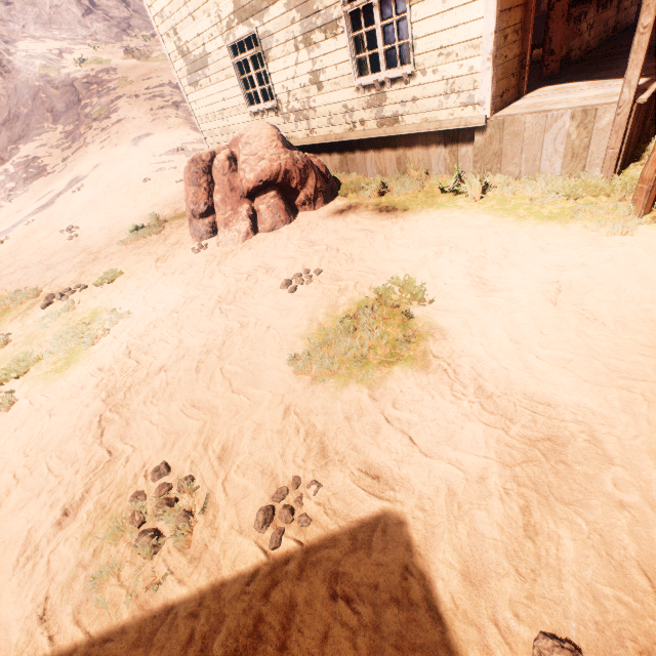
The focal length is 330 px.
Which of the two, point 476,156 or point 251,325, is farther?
point 476,156

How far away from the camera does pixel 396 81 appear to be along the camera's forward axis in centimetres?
613

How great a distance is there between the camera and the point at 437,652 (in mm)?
1619

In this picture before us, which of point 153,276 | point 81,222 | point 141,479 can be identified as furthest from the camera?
point 81,222

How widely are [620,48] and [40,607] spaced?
1258 cm

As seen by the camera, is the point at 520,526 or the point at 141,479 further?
the point at 141,479

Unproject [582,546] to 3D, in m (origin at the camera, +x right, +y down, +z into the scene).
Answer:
(1.38, 1.19, 1.78)

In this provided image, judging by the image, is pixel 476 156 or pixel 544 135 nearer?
pixel 544 135

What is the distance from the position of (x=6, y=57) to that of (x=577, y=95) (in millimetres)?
39326

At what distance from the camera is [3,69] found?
2491 cm

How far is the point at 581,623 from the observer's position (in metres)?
1.58

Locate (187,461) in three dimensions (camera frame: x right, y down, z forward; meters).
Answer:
(-1.23, 1.17, 2.87)

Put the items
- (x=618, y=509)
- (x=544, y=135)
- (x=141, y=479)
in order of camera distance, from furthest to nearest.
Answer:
(x=544, y=135) → (x=141, y=479) → (x=618, y=509)

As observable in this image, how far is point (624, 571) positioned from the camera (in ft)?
5.50

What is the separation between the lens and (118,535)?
2.47m

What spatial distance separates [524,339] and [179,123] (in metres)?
22.2

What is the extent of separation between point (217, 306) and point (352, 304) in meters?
2.14

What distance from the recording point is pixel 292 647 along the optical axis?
1752 mm

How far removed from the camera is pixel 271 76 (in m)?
8.05

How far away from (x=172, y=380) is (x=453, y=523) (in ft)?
10.5

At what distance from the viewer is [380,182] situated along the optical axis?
6543 millimetres

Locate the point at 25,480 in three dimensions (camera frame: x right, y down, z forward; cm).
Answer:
(-295, 148, 320)

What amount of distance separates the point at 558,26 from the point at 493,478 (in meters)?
8.55
